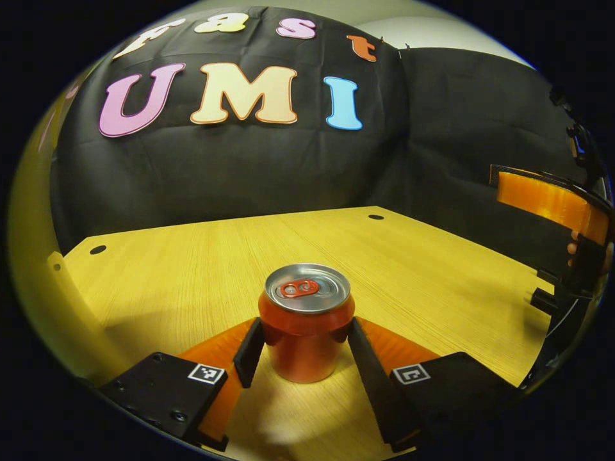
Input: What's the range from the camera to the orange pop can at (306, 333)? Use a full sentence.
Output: Relative to the camera, the orange pop can at (306, 333) sits at a depth of 0.095 meters.
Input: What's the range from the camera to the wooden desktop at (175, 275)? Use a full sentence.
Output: Relative to the camera, the wooden desktop at (175, 275) sits at a depth of 0.252 meters.
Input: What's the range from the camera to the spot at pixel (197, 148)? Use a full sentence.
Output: Relative to the camera, the spot at pixel (197, 148) sits at a depth of 0.490 meters.
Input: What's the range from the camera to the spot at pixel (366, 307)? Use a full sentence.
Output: Relative to the camera, the spot at pixel (366, 307) sits at a depth of 0.214 meters.
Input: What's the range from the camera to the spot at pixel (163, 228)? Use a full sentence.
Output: Relative to the camera, the spot at pixel (163, 228) sits at a depth of 0.455 meters.
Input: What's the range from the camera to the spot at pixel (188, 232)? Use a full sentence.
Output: Relative to the camera, the spot at pixel (188, 232) sits at a depth of 0.440 meters.
